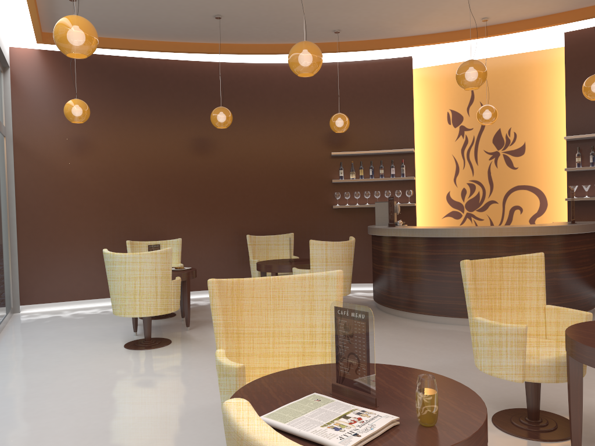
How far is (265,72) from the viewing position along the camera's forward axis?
27.9ft

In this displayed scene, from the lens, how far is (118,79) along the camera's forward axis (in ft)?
25.9

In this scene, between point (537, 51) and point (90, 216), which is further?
point (537, 51)

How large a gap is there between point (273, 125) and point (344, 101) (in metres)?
1.24

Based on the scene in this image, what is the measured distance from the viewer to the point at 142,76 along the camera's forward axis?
8.00 m

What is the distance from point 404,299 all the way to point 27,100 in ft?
19.6

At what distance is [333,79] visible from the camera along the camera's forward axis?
8.57 meters

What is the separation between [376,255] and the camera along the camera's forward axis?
6.82m

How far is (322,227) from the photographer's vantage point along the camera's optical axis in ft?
28.3

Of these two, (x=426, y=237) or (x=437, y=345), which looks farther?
(x=426, y=237)

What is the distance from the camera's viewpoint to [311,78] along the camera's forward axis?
8.57 metres

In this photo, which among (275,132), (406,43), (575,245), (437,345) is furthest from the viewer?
(275,132)

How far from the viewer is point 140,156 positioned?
8.01 metres

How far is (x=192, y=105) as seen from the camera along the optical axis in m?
8.26

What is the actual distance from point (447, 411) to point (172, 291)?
3.95 meters

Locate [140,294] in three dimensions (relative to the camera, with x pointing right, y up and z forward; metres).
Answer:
(-1.53, -0.69, 5.02)

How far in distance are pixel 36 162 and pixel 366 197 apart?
197 inches

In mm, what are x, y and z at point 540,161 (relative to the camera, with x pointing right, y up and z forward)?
(3911, 995, 8289)

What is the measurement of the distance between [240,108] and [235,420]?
797 centimetres

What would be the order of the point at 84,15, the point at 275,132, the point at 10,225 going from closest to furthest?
the point at 84,15
the point at 10,225
the point at 275,132

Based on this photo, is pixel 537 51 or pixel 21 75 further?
pixel 537 51

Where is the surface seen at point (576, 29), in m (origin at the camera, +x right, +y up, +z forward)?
(4.07, 2.83, 7.53)

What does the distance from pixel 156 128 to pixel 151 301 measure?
12.7 feet
